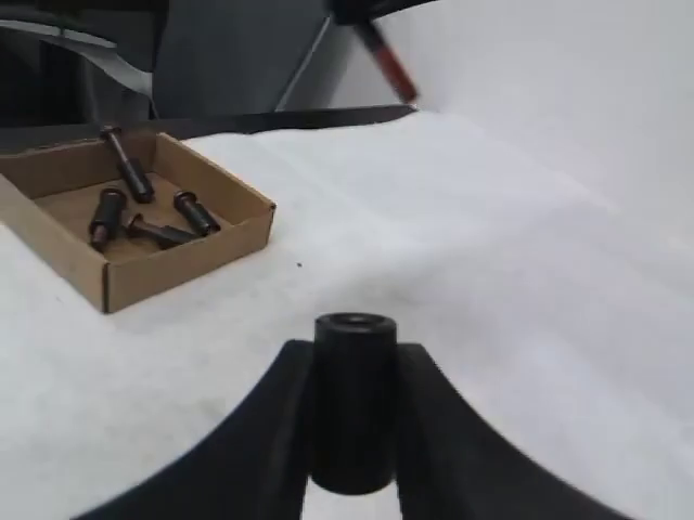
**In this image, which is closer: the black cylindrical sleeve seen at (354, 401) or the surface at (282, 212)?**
the black cylindrical sleeve seen at (354, 401)

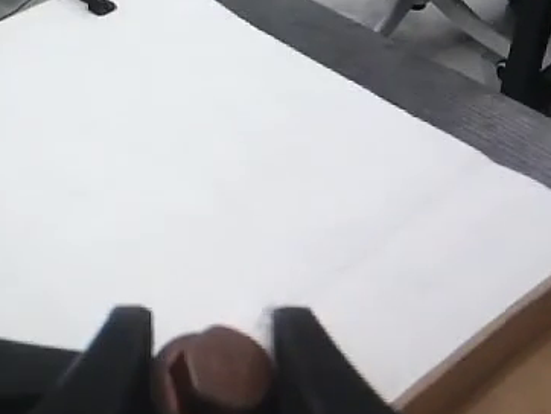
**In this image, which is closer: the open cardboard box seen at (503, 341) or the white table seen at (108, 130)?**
the open cardboard box

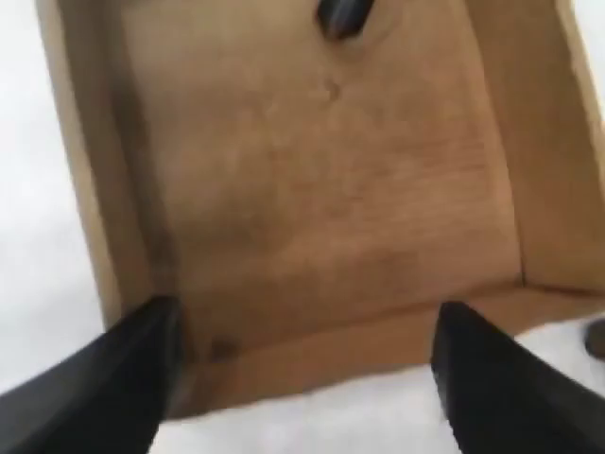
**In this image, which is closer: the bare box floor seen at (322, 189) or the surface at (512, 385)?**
the surface at (512, 385)

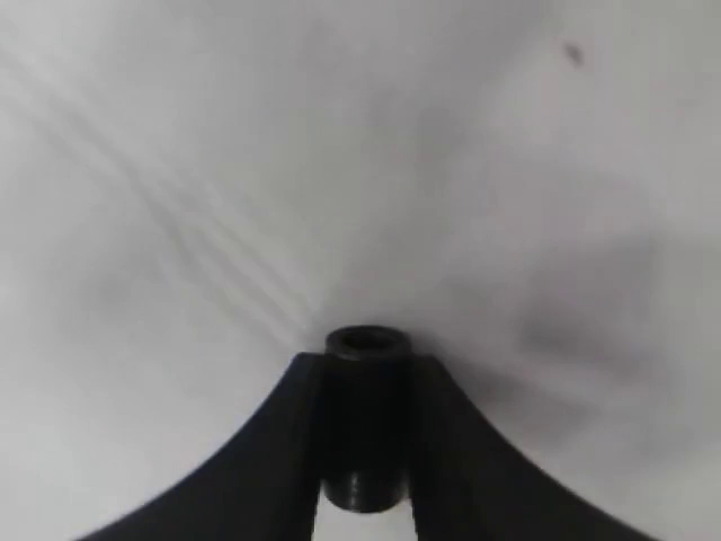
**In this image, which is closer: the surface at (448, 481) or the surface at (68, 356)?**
the surface at (448, 481)

